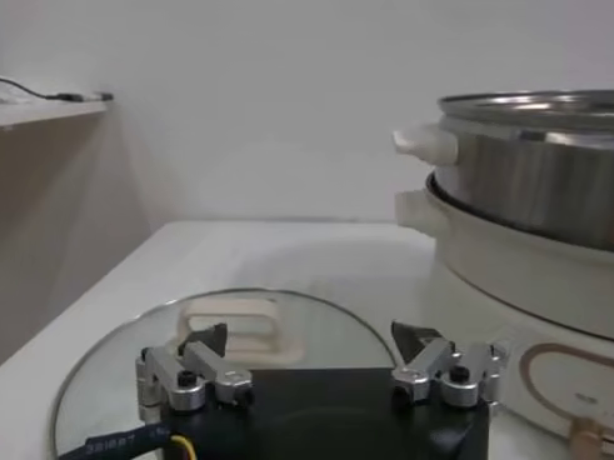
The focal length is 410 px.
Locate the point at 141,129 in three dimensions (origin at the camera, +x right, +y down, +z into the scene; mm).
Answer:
(-281, -171, 685)

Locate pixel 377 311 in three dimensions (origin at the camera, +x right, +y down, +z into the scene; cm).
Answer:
(7.5, 8.9, 44.9)

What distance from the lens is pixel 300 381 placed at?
163 millimetres

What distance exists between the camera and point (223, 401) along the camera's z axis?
149 millimetres

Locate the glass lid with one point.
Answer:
[248, 328]

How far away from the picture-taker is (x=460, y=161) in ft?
1.004

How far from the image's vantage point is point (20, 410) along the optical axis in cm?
31.2

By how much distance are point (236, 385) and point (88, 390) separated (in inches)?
9.84

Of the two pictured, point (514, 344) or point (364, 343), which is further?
point (364, 343)

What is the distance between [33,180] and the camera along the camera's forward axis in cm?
72.9

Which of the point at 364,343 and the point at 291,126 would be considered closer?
the point at 364,343

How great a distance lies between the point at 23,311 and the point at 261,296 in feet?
2.203

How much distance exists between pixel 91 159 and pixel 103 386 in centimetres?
50.1

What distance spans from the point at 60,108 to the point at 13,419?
43.1cm

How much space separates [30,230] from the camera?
2.507ft

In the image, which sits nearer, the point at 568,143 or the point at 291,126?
the point at 568,143

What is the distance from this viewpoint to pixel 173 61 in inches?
25.32

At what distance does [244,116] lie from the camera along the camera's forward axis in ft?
2.183
